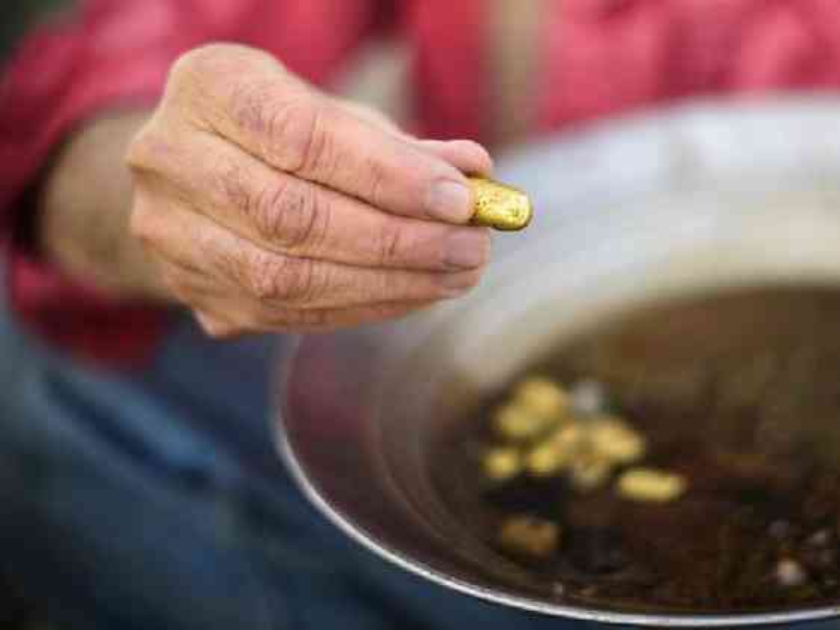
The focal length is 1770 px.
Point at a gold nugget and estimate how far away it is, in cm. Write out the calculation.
Location: (650, 485)
Endpoints: (616, 484), (685, 487)
Apparent size = √((685 - 616)² + (487 - 484)²) = 69 px
Physical size ≈ 2.1 cm
Depth = focal length · physical size / apparent size = 1770 · 2.1 / 69 = 53.9 cm
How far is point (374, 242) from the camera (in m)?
0.47
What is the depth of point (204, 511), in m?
0.71
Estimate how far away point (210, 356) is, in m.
0.77
